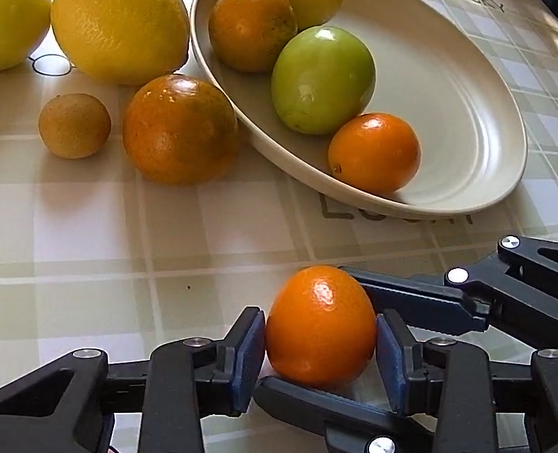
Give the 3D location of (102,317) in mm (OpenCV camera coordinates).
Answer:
(-59, 31, 160)

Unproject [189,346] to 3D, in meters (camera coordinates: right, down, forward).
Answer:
(-0.020, 0.026, 0.106)

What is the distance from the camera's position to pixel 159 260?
0.585 ft

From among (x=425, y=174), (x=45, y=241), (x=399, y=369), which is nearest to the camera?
(x=399, y=369)

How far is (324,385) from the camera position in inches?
5.54

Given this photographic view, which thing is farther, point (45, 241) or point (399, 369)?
point (45, 241)

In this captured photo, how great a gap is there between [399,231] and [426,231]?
0.016 m

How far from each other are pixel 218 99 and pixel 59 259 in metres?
0.081

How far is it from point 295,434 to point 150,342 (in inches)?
2.26

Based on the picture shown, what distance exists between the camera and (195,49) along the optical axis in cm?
20.3

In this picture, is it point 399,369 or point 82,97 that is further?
point 82,97

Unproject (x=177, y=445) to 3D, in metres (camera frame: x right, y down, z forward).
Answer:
(-0.016, 0.033, 0.069)

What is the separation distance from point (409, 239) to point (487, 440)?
16.3 centimetres

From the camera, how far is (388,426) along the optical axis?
126mm

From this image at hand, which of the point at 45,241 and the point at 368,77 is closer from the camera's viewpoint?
the point at 45,241

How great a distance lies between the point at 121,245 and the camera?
0.578 ft

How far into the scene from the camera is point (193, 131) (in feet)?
0.563

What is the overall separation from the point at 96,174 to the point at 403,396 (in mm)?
142

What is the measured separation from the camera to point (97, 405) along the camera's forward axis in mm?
85

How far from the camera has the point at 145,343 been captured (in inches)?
6.32

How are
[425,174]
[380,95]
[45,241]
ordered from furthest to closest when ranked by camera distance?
1. [380,95]
2. [425,174]
3. [45,241]

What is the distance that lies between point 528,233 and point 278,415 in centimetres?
18.5

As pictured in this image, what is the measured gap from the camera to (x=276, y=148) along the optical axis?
0.188 m
